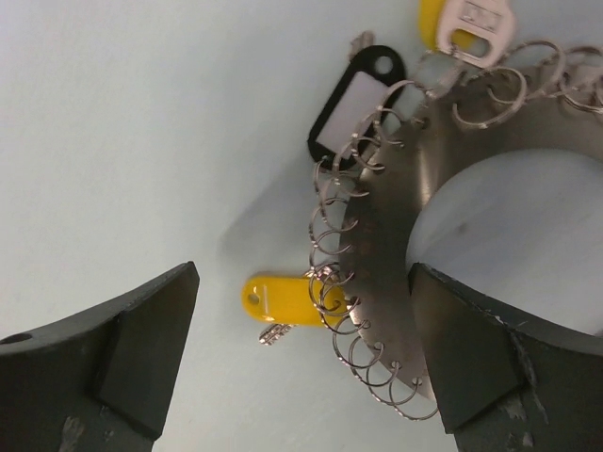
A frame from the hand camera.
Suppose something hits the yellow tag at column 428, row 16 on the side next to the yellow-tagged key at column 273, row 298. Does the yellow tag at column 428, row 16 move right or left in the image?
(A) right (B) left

A

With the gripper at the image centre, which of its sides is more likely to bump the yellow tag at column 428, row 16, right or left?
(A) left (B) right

B

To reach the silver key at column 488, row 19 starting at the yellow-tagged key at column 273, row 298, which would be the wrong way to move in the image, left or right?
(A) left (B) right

A

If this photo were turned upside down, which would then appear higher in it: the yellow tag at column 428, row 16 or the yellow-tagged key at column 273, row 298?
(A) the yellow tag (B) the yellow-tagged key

B

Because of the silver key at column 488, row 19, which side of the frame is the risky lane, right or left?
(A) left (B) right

B

